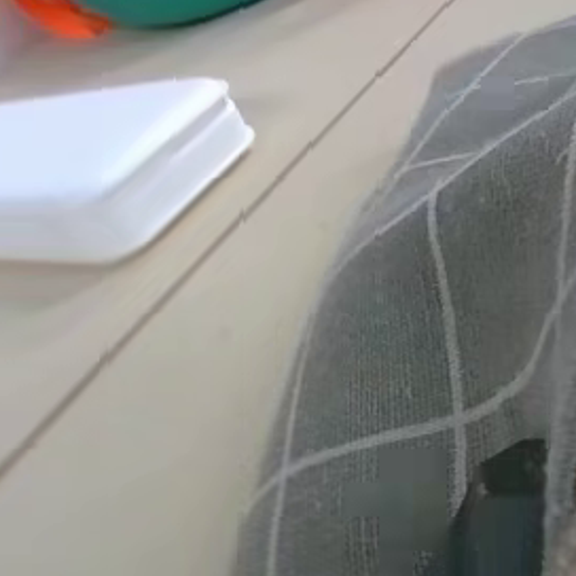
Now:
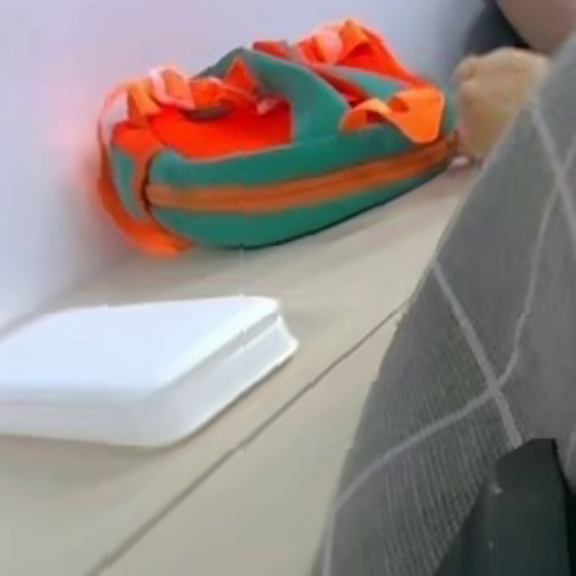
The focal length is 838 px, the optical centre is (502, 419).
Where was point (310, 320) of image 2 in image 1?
[264, 105]
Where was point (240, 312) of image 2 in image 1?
[183, 99]
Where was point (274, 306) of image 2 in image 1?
[221, 89]
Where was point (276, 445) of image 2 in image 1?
[246, 252]
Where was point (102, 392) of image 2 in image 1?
[37, 201]
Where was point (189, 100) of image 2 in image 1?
out of view
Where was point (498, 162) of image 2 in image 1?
moved
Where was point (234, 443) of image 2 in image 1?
[197, 252]
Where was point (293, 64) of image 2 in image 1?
out of view
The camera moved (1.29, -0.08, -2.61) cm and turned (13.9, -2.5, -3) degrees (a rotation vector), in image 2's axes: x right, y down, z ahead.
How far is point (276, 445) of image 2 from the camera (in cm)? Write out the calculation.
Same point in image 1: (246, 252)
Lens distortion: small
Without the rotation = (246, 252) rotated by (-13.9, 2.5, 3) degrees = (294, 446)
Parallax in x = 294 - 276 = 18 px
Pixels from centre = 294 - 502 = -208 px
Depth = (focal length · move right - pixels from centre · move ahead) / parallax = (838 · 1.29 - (-208) · (-2.61)) / 18 = (1081.02 - 542.88) / 18 = 538.14 / 18 = 29.9 cm
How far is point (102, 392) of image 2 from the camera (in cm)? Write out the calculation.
Same point in image 1: (37, 201)
Lens distortion: small
Without the rotation = (37, 201) rotated by (-13.9, 2.5, 3) degrees = (105, 390)
Parallax in x = 105 - 102 = 3 px, too small to triangulate
Depth ≈ 32.4 cm
